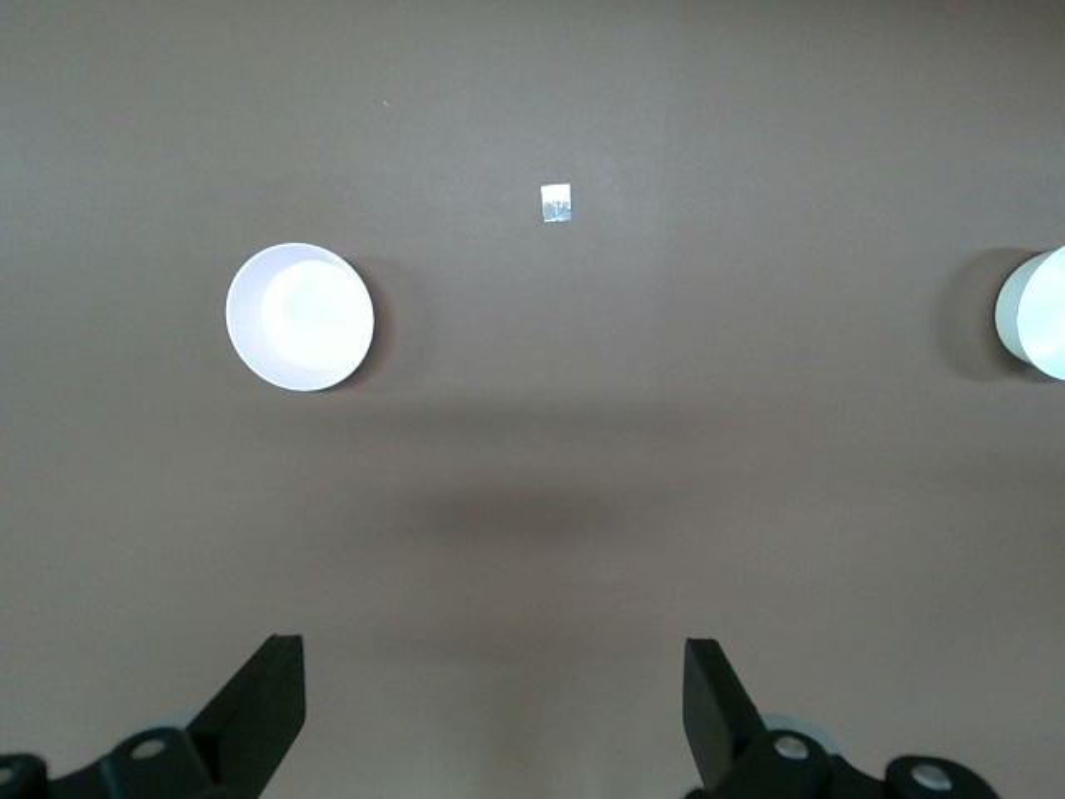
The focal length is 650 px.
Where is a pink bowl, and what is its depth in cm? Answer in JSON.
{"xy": [302, 318], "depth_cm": 56.2}
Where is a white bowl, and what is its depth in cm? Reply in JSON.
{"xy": [1040, 315], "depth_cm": 54.3}
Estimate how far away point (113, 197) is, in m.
0.538
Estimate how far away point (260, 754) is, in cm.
12.7
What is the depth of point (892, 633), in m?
0.640
